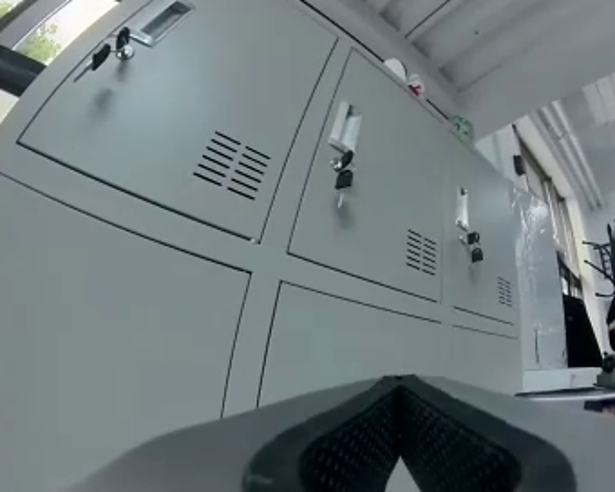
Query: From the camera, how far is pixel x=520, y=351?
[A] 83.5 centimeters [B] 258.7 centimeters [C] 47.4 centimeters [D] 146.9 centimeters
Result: C
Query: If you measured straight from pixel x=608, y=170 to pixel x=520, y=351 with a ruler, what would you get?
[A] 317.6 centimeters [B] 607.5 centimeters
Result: B
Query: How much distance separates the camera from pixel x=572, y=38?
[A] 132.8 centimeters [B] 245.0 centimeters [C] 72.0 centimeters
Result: C
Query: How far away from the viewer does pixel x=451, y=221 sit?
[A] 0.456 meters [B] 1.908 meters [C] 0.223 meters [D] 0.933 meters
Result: A
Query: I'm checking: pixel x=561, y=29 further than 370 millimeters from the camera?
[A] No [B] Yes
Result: B
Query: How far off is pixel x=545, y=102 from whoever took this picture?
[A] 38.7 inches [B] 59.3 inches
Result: A
